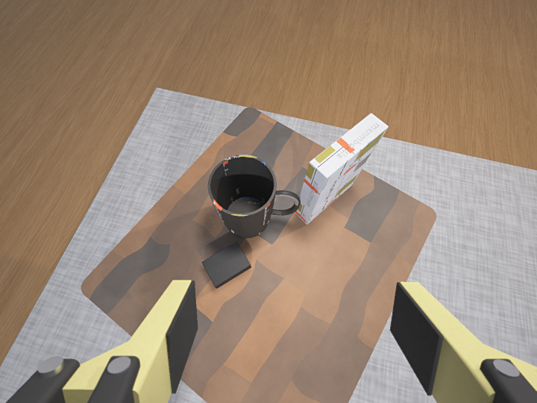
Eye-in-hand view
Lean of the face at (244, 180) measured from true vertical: 3°
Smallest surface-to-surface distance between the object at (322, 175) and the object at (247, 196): 0.3 inches
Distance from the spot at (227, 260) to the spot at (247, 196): 5.0 inches
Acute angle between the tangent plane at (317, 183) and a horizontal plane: 90°
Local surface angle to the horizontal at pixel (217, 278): 1°
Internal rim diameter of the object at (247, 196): 3.5 inches
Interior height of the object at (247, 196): 4.9 inches
